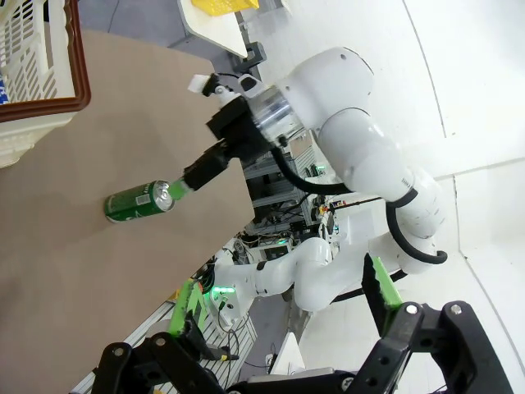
<question>Does the can @ (136, 203) have a width larger than 3.7 centimeters? True or false?</question>
<answer>True.</answer>
